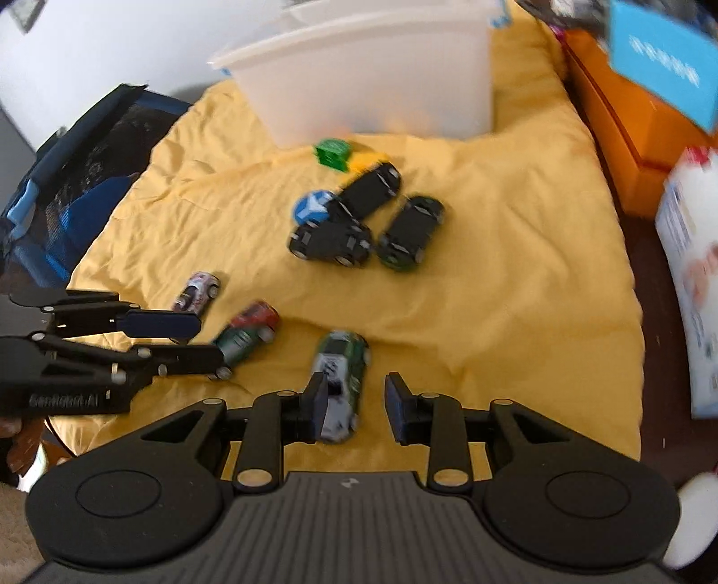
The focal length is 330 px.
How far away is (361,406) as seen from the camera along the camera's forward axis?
0.566 ft

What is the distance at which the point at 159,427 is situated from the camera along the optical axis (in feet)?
0.23

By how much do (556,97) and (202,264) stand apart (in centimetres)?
39.9

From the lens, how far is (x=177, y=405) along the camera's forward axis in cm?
20.4

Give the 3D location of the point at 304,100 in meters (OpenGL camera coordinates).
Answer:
(-0.049, 0.193, -0.274)

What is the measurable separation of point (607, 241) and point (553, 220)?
0.04 metres

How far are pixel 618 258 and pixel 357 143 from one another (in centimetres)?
24.4

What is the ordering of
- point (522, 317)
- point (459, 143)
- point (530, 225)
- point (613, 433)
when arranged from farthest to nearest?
point (459, 143)
point (530, 225)
point (522, 317)
point (613, 433)

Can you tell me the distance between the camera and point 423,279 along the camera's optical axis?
0.20 meters

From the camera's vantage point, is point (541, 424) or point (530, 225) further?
point (530, 225)

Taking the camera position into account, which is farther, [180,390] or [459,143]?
[459,143]

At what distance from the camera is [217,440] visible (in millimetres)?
79

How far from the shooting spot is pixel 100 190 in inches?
24.57

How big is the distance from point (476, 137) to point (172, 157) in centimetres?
42.0

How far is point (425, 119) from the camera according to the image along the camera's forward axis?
26.2 centimetres

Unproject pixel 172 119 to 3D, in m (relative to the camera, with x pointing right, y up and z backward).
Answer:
(-0.504, 0.505, -0.715)

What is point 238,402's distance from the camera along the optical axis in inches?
7.52

